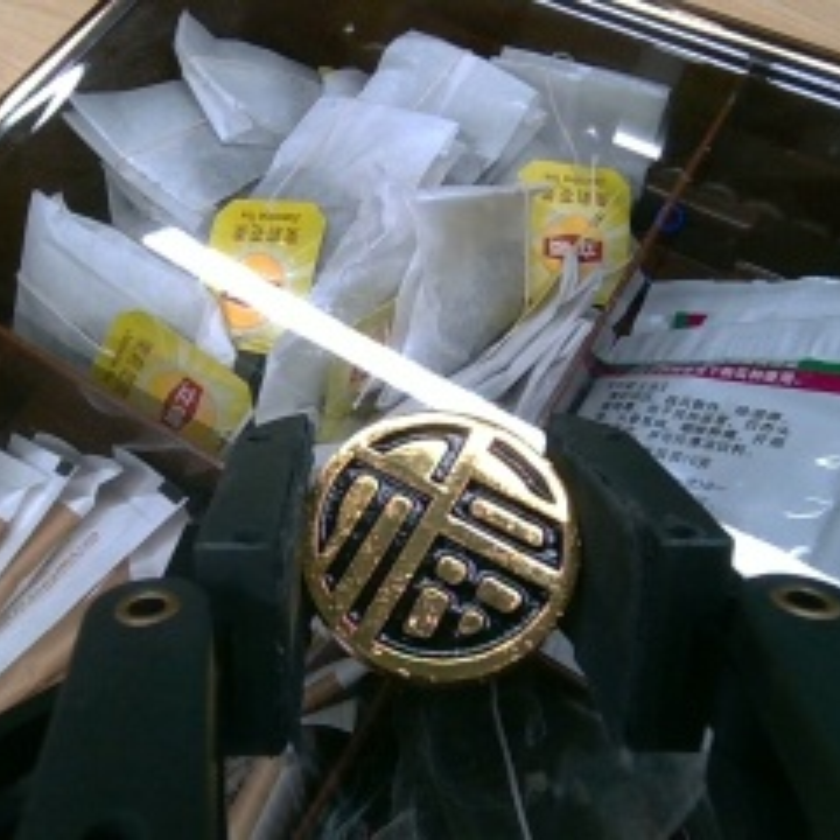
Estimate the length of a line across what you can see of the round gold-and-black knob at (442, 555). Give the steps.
Physical size ~ 2.9 cm
Edge pixels: (442, 411), (442, 680)
Size in the image = 680 - 411 = 269 px
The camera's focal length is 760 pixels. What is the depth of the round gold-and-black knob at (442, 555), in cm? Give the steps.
Depth = focal length * physical size / size in the image = 760 * 2.9 / 269 = 8.2 cm
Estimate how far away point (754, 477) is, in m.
0.132
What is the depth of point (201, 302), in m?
0.152
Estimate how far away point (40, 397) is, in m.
0.158
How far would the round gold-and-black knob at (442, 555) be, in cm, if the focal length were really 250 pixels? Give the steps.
Depth = focal length * physical size / size in the image = 250 * 2.9 / 269 = 2.7 cm
